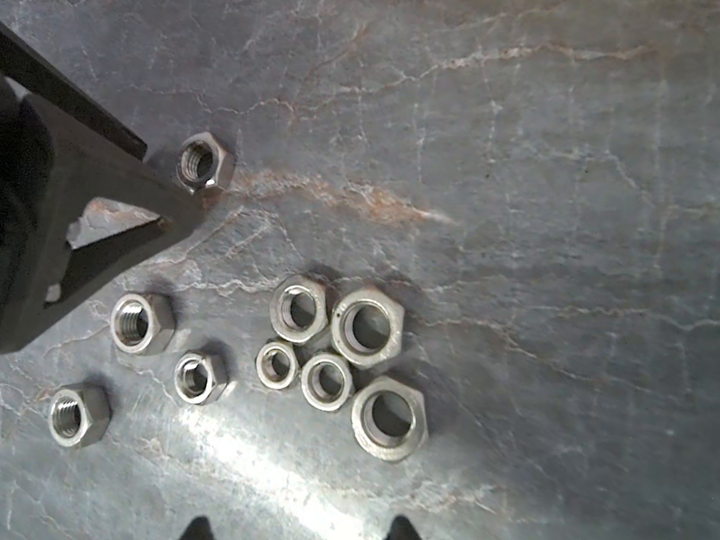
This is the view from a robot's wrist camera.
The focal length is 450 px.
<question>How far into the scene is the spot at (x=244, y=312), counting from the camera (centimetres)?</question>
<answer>16.8 centimetres</answer>
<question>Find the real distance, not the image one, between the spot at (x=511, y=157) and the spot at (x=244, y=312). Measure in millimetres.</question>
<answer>104 millimetres</answer>
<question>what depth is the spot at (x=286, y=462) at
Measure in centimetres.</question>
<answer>15.8 centimetres</answer>
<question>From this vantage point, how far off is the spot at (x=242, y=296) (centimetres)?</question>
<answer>16.8 centimetres</answer>
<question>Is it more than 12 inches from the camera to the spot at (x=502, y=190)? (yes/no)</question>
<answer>no</answer>
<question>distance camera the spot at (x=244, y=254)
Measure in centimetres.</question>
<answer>16.9 centimetres</answer>
